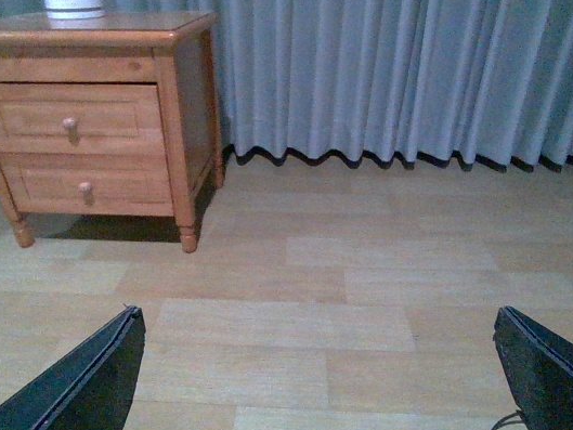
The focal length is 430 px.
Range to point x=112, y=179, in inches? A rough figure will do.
Around 36 in
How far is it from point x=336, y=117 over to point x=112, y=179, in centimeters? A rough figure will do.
Around 72 cm
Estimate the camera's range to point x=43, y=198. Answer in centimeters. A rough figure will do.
Around 93 cm
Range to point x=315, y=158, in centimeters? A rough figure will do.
Around 145 cm
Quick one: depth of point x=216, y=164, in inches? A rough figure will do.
Around 50 in
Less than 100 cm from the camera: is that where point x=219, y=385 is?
Yes
